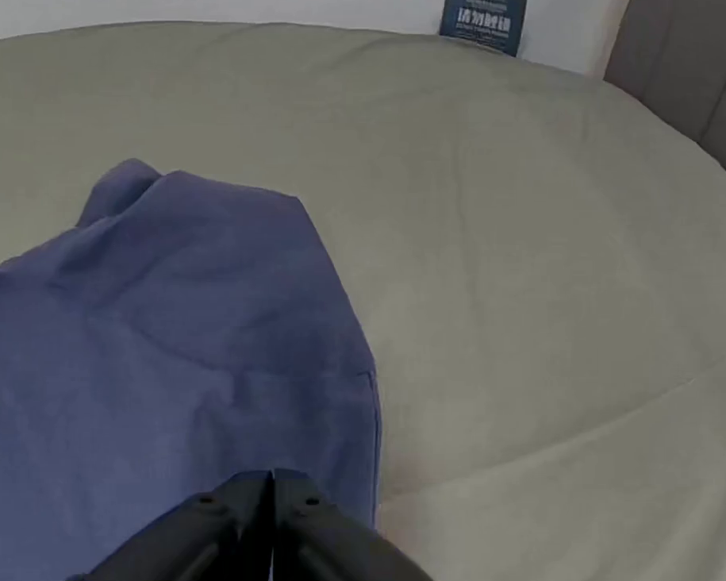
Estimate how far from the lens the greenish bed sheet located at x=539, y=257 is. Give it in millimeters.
329mm.
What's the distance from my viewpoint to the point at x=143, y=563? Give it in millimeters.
59mm.
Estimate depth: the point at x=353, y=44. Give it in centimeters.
63.5cm.
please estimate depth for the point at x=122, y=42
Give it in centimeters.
56.6cm.
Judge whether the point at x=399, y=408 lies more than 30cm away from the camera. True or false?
False.
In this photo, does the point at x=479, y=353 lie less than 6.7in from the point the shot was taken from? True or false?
False.
